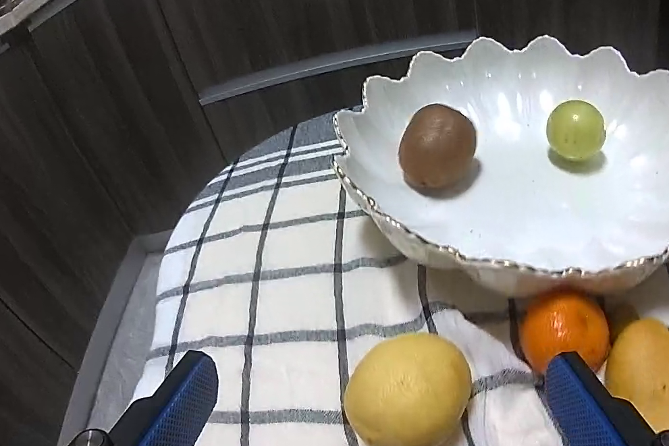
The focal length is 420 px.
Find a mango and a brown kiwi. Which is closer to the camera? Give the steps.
Mango: at (656, 380), depth ≈ 15.1 cm
Brown kiwi: at (437, 146), depth ≈ 28.9 cm
Depths: 15.1 < 28.9
Closer: mango
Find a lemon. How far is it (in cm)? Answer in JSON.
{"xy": [406, 393], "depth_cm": 15.9}
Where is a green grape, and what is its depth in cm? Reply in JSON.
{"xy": [574, 129], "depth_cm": 28.6}
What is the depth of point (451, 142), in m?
0.29
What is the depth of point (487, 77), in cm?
36.1
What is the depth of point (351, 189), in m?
0.24
